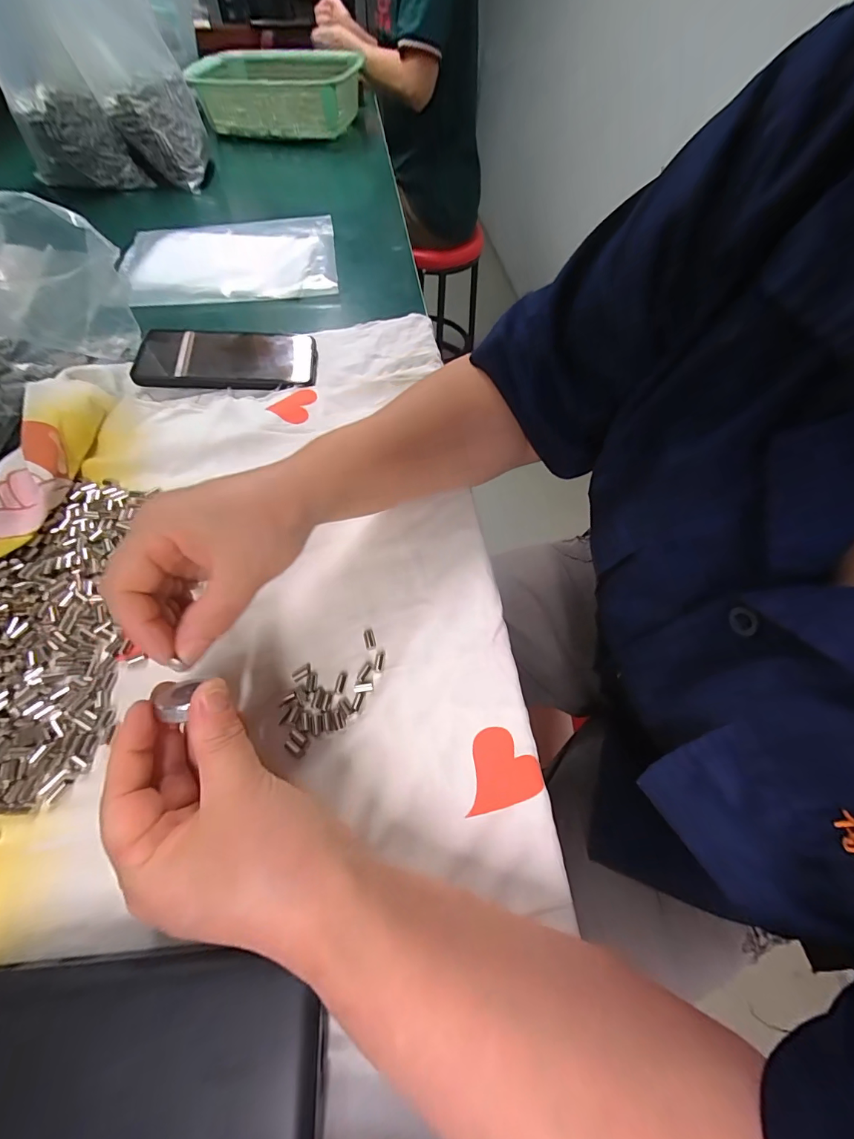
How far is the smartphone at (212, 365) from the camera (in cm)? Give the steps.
Edges: (134, 360), (317, 363)
True size across the line of sight ≈ 17.9 cm
Size in pixels = √((317 - 134)² + (363 - 360)²) = 183 px
Focal length ≈ 410 px
Depth = focal length × true size / size in pixels = 410 × 17.9 / 183 = 40.1 cm
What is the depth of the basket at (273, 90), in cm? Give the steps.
Edges: (184, 77), (361, 77)
True size across the line of sight ≈ 32.6 cm
Size in pixels = 361 - 184 = 177 px
Depth = focal length × true size / size in pixels = 410 × 32.6 / 177 = 75.5 cm
